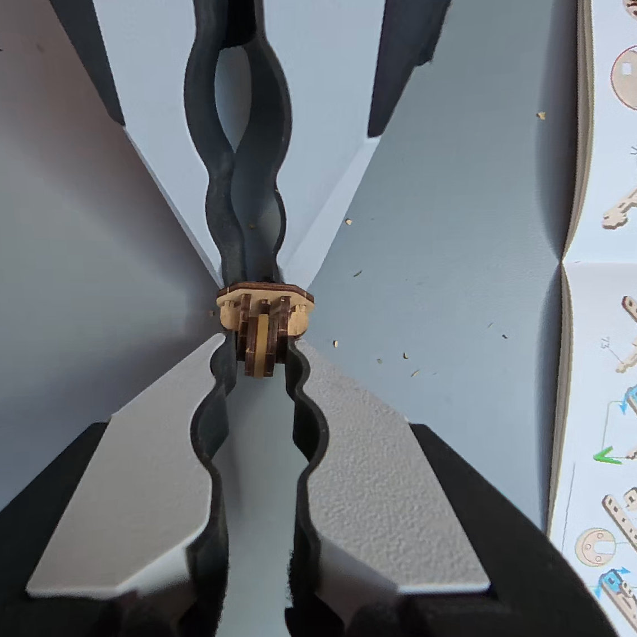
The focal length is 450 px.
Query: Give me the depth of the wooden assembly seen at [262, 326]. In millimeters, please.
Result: 138 mm
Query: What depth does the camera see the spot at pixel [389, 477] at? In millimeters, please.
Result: 80 mm
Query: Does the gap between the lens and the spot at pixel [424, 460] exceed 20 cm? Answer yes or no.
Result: no
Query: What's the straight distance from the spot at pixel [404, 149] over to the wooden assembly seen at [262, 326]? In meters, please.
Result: 0.085 m
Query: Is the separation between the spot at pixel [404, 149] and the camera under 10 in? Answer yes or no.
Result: yes
